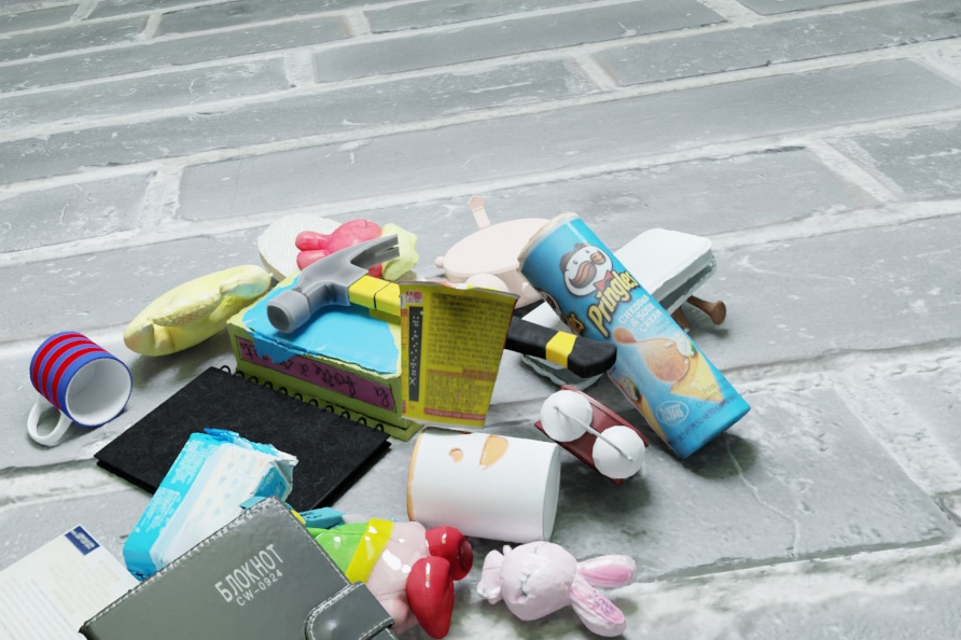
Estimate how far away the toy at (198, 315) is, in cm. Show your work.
Endpoints: (126, 345), (270, 274)
Physical size ~ 17.1 cm
Size in the image = sqrt((270 - 126)**2 + (345 - 274)**2) = 161 px
Focal length ~ 990 px
Distance from the camera = focal length * physical size / size in the image = 990 * 17.1 / 161 = 105.1 cm
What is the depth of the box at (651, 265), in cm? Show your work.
Endpoints: (535, 372), (698, 235)
Physical size ~ 20.7 cm
Size in the image = sqrt((698 - 535)**2 + (372 - 235)**2) = 213 px
Distance from the camera = focal length * physical size / size in the image = 990 * 20.7 / 213 = 96.2 cm
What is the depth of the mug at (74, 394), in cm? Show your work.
Endpoints: (58, 333), (58, 443)
Physical size ~ 11.0 cm
Size in the image = 443 - 333 = 110 px
Distance from the camera = focal length * physical size / size in the image = 990 * 11.0 / 110 = 99.0 cm
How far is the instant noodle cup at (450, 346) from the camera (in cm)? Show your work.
Endpoints: (455, 285), (455, 428)
Physical size ~ 11.6 cm
Size in the image = 428 - 285 = 143 px
Distance from the camera = focal length * physical size / size in the image = 990 * 11.6 / 143 = 80.3 cm
